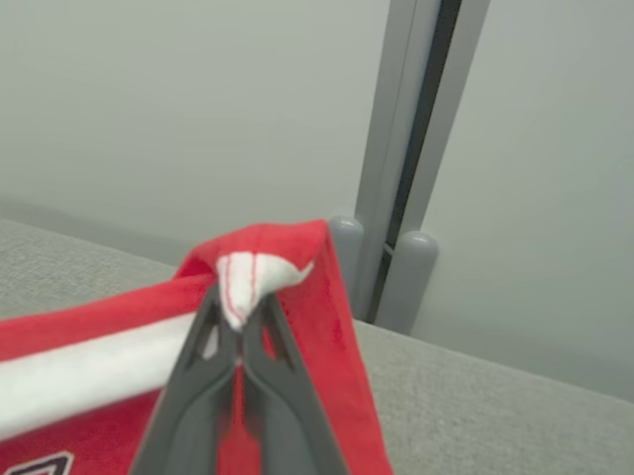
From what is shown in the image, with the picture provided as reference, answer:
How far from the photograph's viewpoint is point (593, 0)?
33.1 cm

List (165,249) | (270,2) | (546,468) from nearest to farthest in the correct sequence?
(546,468) → (270,2) → (165,249)

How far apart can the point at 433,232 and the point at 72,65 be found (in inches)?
14.96

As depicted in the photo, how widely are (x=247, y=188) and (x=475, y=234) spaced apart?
0.705 ft

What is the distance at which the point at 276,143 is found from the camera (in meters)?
0.445

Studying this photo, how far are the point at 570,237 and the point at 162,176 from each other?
38.4 centimetres

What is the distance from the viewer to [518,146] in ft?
1.296

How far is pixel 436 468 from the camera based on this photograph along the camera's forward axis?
172 mm

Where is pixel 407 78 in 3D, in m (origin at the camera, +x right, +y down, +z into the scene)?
(0.067, -0.121, 0.389)

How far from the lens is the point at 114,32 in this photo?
0.420 m

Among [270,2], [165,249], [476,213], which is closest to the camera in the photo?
[270,2]

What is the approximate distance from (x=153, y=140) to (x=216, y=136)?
7.3 cm

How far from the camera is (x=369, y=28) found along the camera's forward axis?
0.374 metres

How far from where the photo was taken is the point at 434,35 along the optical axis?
0.369 meters

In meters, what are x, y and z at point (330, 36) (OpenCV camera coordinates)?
(0.009, -0.153, 0.383)

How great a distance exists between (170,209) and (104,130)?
0.352 feet

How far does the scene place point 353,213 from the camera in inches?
18.56

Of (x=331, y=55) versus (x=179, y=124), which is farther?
(x=179, y=124)

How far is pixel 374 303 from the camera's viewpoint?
0.527 meters

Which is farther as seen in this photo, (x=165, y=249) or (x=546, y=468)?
(x=165, y=249)

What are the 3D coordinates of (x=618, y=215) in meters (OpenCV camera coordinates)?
(0.230, -0.016, 0.405)

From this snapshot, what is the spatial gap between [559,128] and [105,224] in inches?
18.78

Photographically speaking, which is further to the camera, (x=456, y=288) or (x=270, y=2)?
(x=456, y=288)
